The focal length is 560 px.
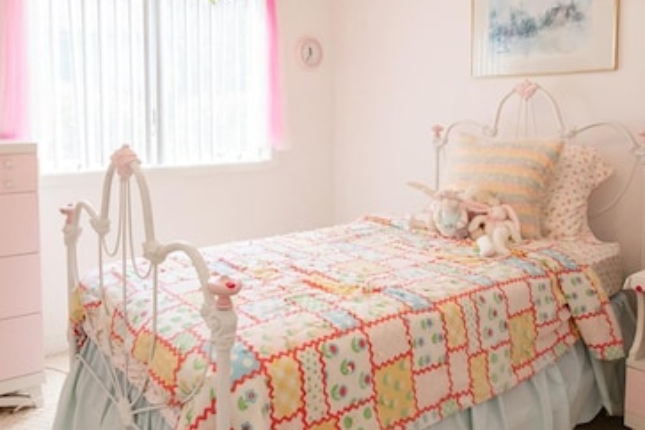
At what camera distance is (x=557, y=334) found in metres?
2.19

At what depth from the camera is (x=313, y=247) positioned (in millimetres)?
2457

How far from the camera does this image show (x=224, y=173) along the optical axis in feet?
11.9

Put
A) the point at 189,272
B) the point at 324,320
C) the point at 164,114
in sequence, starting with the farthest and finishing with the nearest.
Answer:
the point at 164,114
the point at 189,272
the point at 324,320

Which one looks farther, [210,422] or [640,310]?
[640,310]

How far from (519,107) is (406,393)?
1.96m

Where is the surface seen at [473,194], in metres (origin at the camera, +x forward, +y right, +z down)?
(2.61, 0.68, -0.10)

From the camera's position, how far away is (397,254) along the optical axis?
7.71 ft

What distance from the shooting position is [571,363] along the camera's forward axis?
2.26m

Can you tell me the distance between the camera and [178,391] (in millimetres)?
1447

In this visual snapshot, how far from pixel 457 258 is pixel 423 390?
0.71 meters

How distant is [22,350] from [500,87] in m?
2.75

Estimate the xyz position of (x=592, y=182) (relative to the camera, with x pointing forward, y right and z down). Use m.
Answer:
(2.66, 1.23, -0.16)

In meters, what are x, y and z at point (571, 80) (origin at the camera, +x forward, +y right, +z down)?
(2.85, 1.24, -0.68)

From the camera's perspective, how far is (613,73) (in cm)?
270

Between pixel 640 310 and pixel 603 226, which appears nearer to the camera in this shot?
pixel 640 310

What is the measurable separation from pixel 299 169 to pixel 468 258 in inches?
76.4

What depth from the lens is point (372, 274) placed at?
2069mm

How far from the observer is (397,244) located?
8.31ft

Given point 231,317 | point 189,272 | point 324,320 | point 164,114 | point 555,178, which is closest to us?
point 231,317

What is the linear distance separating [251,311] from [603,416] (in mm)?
1841

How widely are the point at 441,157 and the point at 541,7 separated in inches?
39.5

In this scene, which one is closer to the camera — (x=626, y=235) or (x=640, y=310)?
(x=640, y=310)
